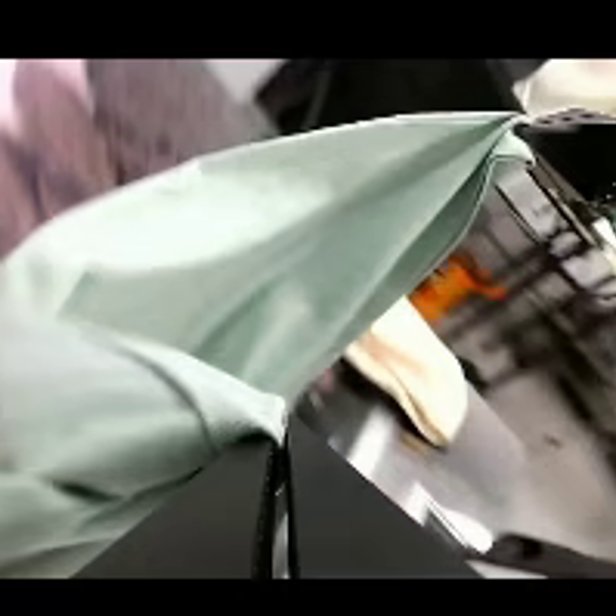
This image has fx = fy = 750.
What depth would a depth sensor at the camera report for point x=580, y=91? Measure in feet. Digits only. 4.9
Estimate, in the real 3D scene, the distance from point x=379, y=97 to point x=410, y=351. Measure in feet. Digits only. 2.6
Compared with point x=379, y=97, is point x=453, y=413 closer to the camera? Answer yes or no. yes
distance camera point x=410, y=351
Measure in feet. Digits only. 3.6
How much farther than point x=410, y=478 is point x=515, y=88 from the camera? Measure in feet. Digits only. 1.8
